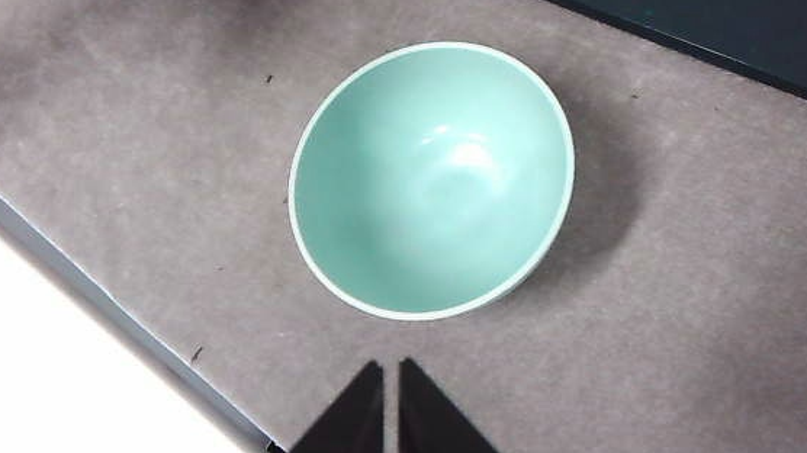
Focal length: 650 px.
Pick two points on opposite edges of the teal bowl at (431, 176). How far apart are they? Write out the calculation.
True size ≈ 12.0 cm
Opposite edges: (291, 181), (572, 181)
Size in the image = 572 - 291 = 281 px
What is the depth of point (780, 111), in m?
0.280
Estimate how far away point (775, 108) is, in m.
0.281
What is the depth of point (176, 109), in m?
0.393
